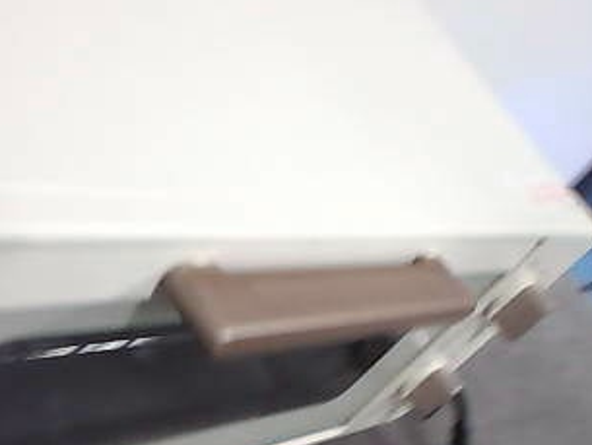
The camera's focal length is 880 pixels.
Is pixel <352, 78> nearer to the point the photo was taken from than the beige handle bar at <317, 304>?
No
